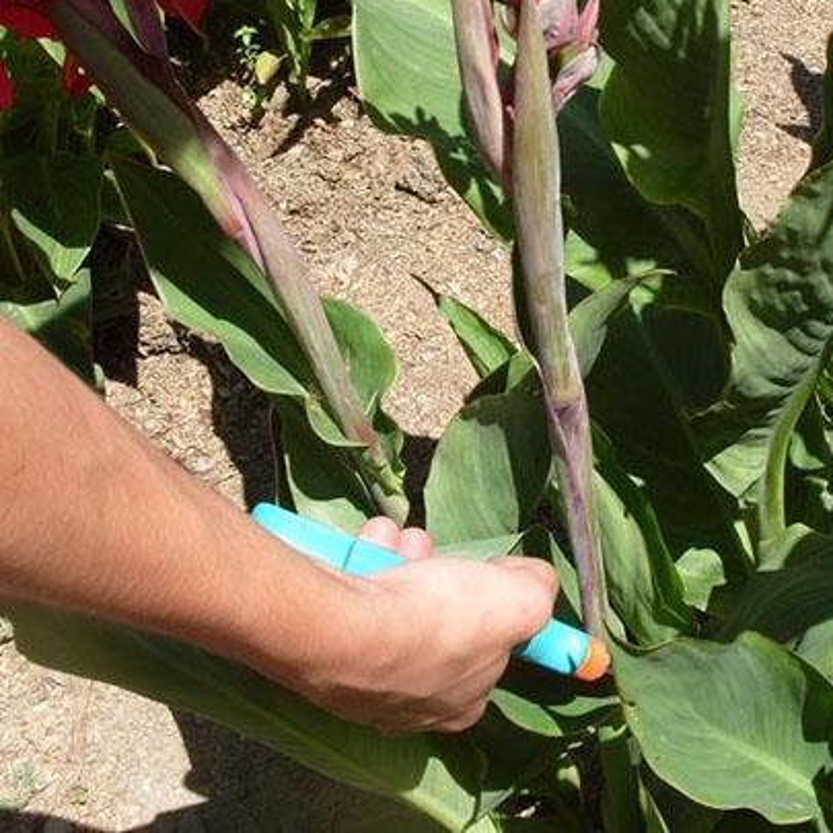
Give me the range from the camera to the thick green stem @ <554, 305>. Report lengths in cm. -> 109 cm or so.
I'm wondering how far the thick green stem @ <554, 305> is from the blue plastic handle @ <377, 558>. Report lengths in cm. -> They're about 14 cm apart.
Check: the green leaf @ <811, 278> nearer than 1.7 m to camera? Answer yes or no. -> yes
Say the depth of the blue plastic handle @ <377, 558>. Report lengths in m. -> The camera is 1.13 m from the blue plastic handle @ <377, 558>.
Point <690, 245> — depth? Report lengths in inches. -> I'd estimate 55 in.
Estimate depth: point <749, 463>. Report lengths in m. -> Its depth is about 1.31 m.
